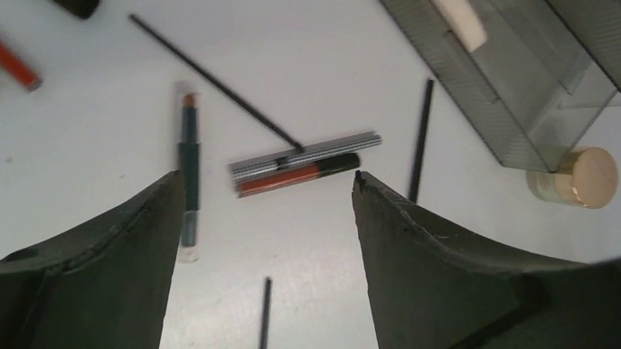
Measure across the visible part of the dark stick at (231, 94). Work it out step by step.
Real size: about 16.4 cm
Opposite edges: (129, 15), (302, 150)
Size in pixels = sqrt((302 - 129)^2 + (150 - 15)^2) = 219 px
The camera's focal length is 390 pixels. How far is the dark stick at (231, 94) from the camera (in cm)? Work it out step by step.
Distance from the camera = focal length * real size / size in pixels = 390 * 16.4 / 219 = 29.2 cm
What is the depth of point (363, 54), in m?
0.331
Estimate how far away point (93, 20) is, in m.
0.272
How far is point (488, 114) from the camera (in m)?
0.331
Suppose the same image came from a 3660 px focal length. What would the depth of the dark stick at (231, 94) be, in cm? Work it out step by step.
Distance from the camera = focal length * real size / size in pixels = 3660 * 16.4 / 219 = 274.1 cm
